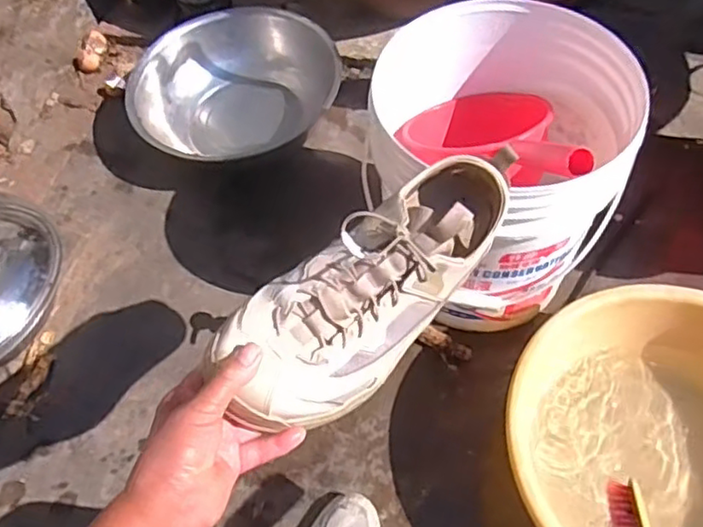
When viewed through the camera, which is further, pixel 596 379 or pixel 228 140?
pixel 228 140

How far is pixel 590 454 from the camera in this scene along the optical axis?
2.918 ft

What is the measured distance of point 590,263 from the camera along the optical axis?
41.96 inches

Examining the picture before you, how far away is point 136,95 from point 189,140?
136 mm

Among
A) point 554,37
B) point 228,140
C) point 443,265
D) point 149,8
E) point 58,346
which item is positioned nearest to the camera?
point 443,265

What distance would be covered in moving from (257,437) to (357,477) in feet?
1.51

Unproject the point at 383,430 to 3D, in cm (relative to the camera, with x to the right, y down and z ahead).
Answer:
(4.6, 24.0, 93.6)

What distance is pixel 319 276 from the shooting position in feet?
1.54

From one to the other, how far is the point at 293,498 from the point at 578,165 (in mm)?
574

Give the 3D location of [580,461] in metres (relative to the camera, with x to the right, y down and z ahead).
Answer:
(0.312, 0.269, 0.885)

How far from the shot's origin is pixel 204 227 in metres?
1.17

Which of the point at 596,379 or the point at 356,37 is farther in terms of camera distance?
the point at 356,37

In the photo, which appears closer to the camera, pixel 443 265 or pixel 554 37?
pixel 443 265

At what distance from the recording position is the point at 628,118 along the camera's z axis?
0.80 meters

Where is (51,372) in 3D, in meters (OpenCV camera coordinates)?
(-0.471, 0.171, 1.022)

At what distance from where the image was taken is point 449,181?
57.0 cm

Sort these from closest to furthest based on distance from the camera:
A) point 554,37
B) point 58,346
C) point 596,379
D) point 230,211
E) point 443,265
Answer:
point 443,265 → point 554,37 → point 596,379 → point 58,346 → point 230,211

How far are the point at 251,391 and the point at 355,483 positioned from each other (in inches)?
20.29

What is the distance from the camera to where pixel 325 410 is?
0.48m

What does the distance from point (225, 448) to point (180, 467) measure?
0.06 metres

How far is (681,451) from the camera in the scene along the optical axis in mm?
884

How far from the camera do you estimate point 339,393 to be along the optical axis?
1.548 ft

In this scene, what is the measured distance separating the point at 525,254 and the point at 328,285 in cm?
41.9
